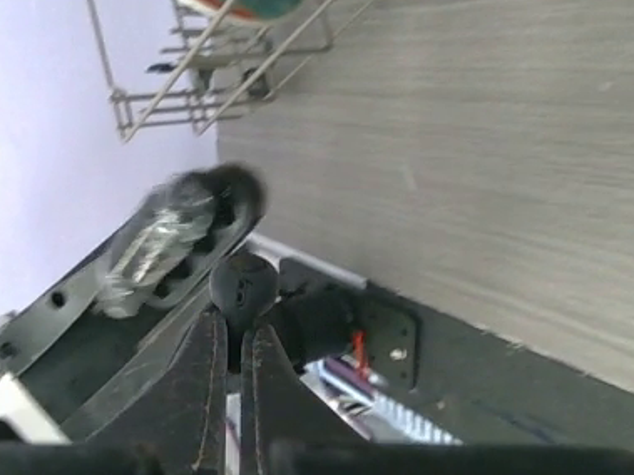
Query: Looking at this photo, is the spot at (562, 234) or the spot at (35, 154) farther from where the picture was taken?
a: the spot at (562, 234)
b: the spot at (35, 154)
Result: b: the spot at (35, 154)
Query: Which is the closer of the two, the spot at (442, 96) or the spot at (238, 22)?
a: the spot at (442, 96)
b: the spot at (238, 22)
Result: b: the spot at (238, 22)
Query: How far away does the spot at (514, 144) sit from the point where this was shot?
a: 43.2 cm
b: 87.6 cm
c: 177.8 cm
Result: a: 43.2 cm
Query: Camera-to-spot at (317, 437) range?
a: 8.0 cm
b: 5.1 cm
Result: a: 8.0 cm
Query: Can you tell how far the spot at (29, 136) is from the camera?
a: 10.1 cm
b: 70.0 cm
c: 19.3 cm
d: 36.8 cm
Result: b: 70.0 cm
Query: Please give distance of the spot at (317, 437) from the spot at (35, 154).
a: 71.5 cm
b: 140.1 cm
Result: a: 71.5 cm
